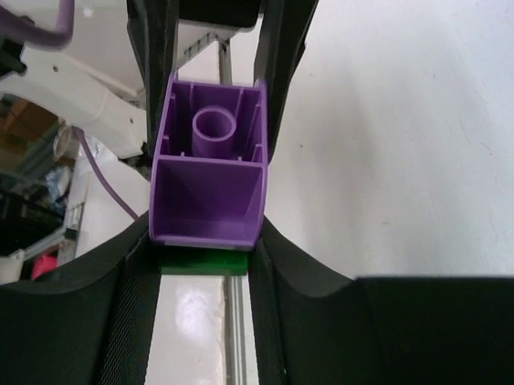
The purple lego at (210, 161) width?
(A) 1.8 cm
(B) 3.3 cm
(B)
What's your best estimate of how long the purple lego at (210, 161) is?
(A) 2.5 cm
(B) 0.6 cm
(C) 1.2 cm
(D) 5.2 cm
(D)
depth of the purple lego at (210, 161)
(A) 10.4 cm
(B) 4.9 cm
(A)
